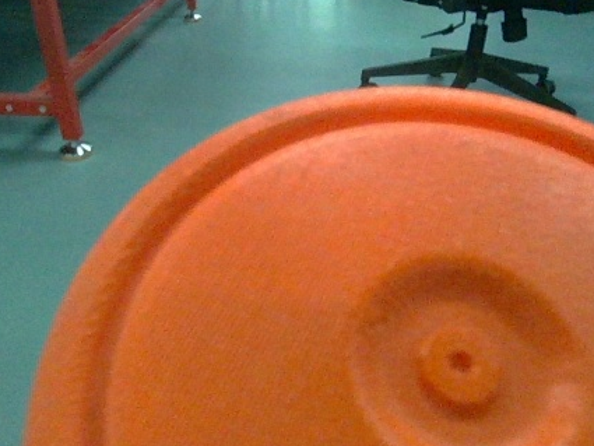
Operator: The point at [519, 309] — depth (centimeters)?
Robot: approximately 8.7 centimeters
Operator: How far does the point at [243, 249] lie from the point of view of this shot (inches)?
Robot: approximately 3.7 inches
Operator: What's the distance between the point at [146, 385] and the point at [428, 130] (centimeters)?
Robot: approximately 6.4 centimeters
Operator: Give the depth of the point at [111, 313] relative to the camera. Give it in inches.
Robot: approximately 3.6 inches
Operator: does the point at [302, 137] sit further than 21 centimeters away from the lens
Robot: no
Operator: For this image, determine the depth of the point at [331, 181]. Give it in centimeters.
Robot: approximately 9.8 centimeters
